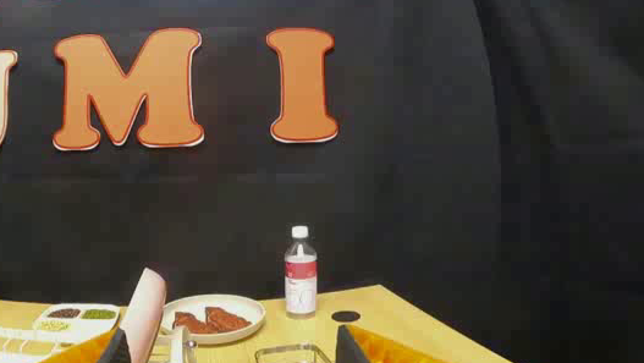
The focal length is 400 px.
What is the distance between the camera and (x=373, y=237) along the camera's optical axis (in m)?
0.93

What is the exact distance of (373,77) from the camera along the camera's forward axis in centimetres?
92.2

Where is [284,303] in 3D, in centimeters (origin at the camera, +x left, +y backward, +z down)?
(6.7, -76.6, 28.0)

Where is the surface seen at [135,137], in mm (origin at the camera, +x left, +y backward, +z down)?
(396, -784, -109)

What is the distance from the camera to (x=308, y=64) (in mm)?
880

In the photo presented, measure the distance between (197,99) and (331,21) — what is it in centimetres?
39.0

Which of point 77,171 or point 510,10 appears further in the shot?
point 510,10

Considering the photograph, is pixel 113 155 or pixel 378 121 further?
pixel 378 121

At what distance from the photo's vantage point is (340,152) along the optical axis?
905mm

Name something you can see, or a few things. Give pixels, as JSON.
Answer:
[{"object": "pink plate", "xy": [146, 318]}, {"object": "water bottle", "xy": [301, 273]}]

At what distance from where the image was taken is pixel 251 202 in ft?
2.81

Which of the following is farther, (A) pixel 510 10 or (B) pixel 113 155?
(A) pixel 510 10

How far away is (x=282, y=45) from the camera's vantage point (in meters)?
0.86

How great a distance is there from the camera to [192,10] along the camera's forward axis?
0.81 m

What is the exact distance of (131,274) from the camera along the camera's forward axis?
790mm

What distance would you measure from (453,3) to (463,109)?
0.32 m

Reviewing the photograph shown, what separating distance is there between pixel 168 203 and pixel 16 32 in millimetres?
623

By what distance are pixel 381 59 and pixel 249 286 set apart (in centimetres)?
68.3
